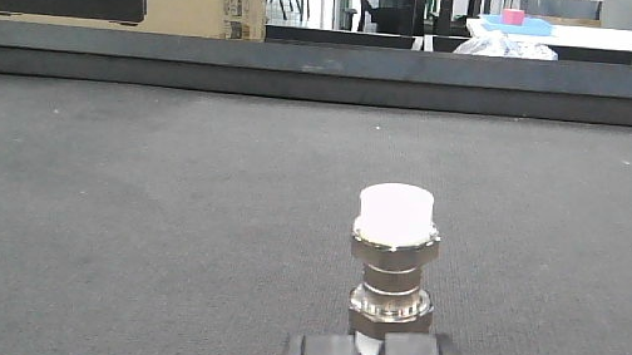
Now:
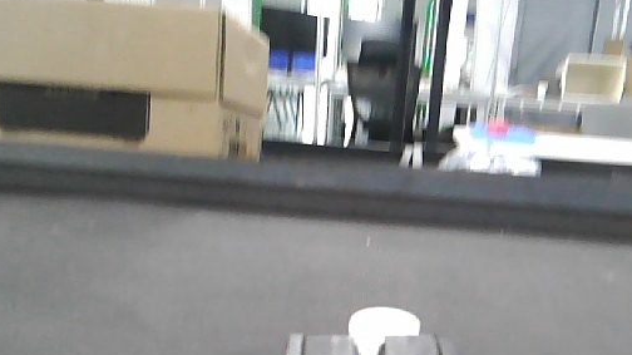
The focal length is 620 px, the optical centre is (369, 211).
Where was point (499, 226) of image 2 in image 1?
[513, 113]
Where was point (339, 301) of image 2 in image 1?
[348, 183]
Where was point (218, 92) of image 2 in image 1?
out of view
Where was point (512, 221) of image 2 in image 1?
[527, 108]
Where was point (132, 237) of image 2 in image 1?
[135, 120]
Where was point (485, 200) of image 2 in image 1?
[500, 85]
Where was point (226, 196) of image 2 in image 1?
[230, 80]
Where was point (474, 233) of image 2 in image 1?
[487, 120]
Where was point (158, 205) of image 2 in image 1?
[160, 89]
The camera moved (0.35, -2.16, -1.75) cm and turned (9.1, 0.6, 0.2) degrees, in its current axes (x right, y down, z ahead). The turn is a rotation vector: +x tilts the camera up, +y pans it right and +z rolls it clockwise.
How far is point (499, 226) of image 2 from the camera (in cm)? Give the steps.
Match in image 1: (513, 113)
Lens distortion: small
Without the rotation = (513, 113) rotated by (-9.1, -0.6, -0.2) degrees = (504, 212)
Disparity in y = 212 - 226 = -14 px
Pixels from centre = 212 - 211 = 1 px
Depth = (focal length * move down - pixels from centre * move ahead) / disparity = (620 * (-2.16) - 1 * (-1.75)) / (-14) = (-1339.2 - (-1.75)) / (-14) = -1337.45 / (-14) = 95.5 cm
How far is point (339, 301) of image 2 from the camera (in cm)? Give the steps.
Match in image 1: (348, 183)
Lens distortion: small
Without the rotation = (348, 183) rotated by (-9.1, -0.6, -0.2) degrees = (341, 282)
Disparity in y = 282 - 301 = -19 px
Pixels from centre = 282 - 211 = 71 px
Depth = (focal length * move down - pixels from centre * move ahead) / disparity = (620 * (-2.16) - 71 * (-1.75)) / (-19) = (-1339.2 - (-124.25)) / (-19) = -1214.95 / (-19) = 63.9 cm
